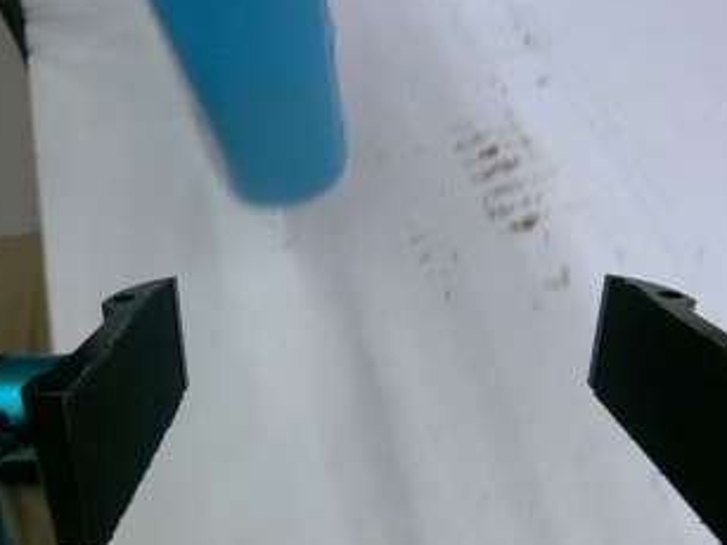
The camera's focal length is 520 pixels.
- I'd like the distance from the camera to point [259, 434]. [meters] Digits only.
= 0.220
- I'd like the distance from the camera to point [642, 276]. [meters] Digits only.
= 0.252
- I'd like the distance from the camera to point [197, 394]. [meters] Digits only.
= 0.226
- I'd like the distance from the camera to point [20, 347]. [meters] Digits only.
= 0.364
